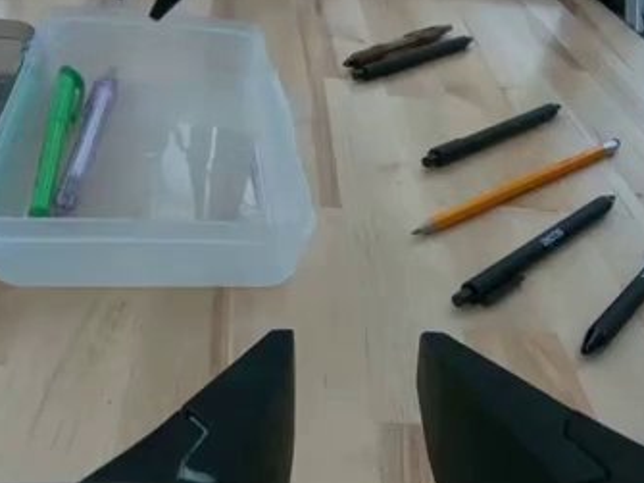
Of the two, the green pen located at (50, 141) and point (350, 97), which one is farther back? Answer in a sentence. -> Seen from the camera, of the green pen located at (50, 141) and point (350, 97) the further one is point (350, 97).
